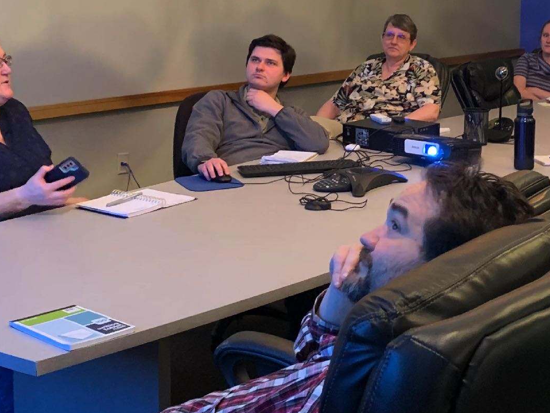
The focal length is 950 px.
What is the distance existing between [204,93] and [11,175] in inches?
43.1

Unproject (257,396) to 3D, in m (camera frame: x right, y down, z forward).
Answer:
(-0.02, 0.28, 1.47)

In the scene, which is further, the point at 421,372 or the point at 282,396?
the point at 282,396

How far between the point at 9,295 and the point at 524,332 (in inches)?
56.9

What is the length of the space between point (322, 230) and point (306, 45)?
3206 mm

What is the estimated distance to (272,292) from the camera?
7.14 feet

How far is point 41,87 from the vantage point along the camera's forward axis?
172 inches

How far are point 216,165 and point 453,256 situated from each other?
2293 millimetres

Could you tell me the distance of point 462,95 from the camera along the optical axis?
14.7 feet

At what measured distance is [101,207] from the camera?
9.57ft

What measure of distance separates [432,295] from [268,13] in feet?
15.0

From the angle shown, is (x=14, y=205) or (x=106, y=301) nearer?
(x=106, y=301)

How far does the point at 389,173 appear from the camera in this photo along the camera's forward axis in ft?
10.5

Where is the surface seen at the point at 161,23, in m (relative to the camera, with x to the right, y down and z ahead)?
(-0.56, -0.92, 4.83)

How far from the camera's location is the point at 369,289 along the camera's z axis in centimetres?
153

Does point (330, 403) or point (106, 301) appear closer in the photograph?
point (330, 403)

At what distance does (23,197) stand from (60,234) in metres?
0.21

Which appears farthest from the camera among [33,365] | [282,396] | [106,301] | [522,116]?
[522,116]

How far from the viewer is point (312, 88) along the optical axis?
588 cm

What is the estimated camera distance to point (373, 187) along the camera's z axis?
3.10 metres

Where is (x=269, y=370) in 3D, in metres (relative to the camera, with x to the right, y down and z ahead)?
(-0.01, 0.33, 1.94)

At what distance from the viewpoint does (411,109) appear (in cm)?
458

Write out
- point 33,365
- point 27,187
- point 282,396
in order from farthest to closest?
point 27,187 → point 33,365 → point 282,396
